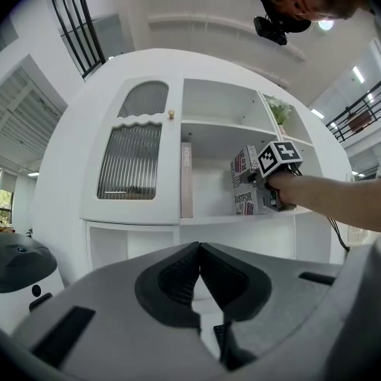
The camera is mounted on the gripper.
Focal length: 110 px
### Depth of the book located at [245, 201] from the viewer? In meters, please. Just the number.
0.39

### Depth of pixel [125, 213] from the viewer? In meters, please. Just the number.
0.26

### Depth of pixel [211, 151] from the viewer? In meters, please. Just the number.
0.51

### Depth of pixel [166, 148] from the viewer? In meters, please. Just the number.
0.30

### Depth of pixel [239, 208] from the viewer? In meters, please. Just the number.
0.44

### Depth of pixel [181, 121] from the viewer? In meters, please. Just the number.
0.33

